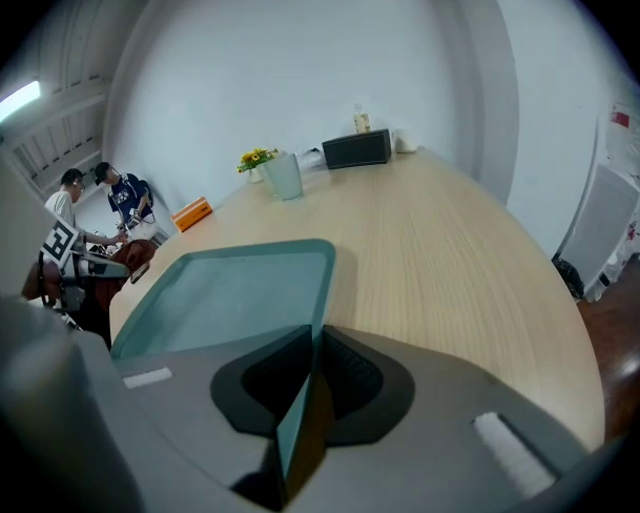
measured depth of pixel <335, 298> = 0.140 meters.
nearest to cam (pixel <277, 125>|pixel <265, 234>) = Pixel <265, 234>.
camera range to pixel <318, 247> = 0.189 meters.
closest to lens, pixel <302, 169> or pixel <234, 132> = Pixel <302, 169>.
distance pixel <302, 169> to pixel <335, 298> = 0.659 meters.
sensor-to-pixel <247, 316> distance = 0.147 meters.
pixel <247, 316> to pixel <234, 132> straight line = 1.122 meters.
